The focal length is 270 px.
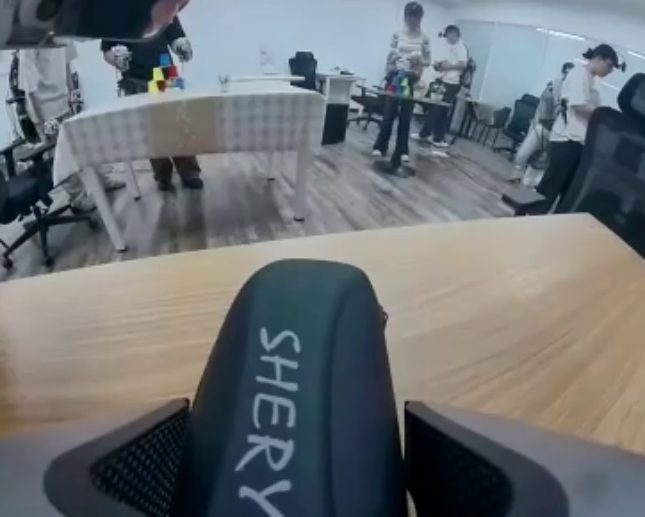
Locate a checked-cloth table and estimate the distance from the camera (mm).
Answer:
(193, 120), 1064 mm

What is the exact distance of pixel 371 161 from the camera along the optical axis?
2.883 metres

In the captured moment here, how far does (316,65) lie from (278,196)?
3905 millimetres

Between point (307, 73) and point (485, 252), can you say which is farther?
point (307, 73)

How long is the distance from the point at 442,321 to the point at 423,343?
0.081ft

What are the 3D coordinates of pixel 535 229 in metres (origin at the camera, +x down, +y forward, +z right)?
(-0.038, 0.290, 0.264)

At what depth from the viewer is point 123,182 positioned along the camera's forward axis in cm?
199.6

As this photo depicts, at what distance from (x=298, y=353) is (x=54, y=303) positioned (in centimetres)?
17.9

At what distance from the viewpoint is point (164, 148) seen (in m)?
1.075

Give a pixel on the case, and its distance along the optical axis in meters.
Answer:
(289, 428), 0.073 meters

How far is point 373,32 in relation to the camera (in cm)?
438.4

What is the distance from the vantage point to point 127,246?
1.387 meters

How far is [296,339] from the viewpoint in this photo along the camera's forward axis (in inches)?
3.64

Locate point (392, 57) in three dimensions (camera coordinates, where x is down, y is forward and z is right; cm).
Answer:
(-204.9, 238.8, 75.3)

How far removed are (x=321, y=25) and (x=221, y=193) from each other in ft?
14.303

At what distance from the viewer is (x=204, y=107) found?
1056mm

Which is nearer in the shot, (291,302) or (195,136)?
(291,302)

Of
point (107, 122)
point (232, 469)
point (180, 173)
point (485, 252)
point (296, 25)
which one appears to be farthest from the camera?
point (296, 25)

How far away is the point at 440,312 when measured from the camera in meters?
0.168
